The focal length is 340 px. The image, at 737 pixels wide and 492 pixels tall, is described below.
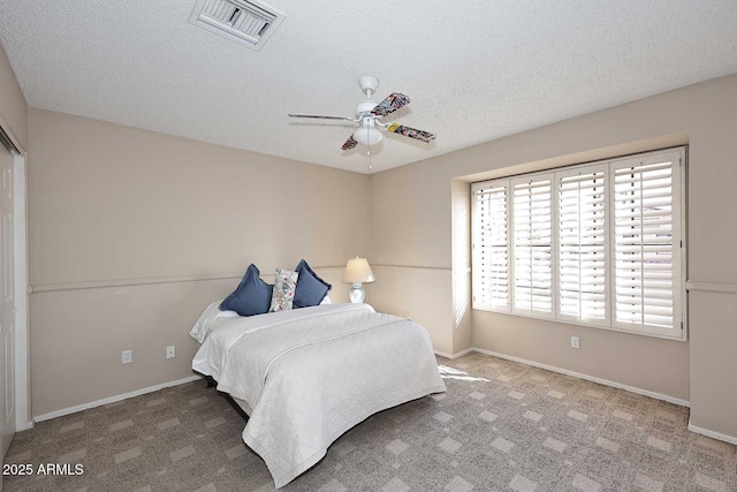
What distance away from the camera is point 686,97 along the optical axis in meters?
2.64

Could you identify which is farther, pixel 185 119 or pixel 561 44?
pixel 185 119

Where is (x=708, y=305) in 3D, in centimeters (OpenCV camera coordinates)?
(255, 45, 253)

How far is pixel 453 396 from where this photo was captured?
3.22m

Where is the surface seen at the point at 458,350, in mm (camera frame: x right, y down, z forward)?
(1183, 1372, 4418)

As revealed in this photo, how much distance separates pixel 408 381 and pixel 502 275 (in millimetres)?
2103

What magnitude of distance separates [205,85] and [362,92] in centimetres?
117

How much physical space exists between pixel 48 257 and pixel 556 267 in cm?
492

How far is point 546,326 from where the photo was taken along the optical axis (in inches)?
154

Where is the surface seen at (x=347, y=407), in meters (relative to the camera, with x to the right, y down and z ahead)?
(-0.15, 1.14, 2.39)

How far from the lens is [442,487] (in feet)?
6.64

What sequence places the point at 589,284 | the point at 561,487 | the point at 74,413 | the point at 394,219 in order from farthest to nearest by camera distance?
the point at 394,219 > the point at 589,284 > the point at 74,413 > the point at 561,487

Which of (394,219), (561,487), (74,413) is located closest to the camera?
(561,487)

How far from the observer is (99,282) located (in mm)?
3145

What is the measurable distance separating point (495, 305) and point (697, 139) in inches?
99.1

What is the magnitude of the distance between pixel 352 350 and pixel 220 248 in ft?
7.28

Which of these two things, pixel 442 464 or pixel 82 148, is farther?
pixel 82 148

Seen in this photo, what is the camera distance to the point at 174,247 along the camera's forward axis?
3570mm

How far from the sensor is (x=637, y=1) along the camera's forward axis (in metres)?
1.71

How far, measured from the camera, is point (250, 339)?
2.70 m

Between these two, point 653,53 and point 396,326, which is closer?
point 653,53

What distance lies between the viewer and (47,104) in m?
2.81

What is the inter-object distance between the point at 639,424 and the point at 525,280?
170cm
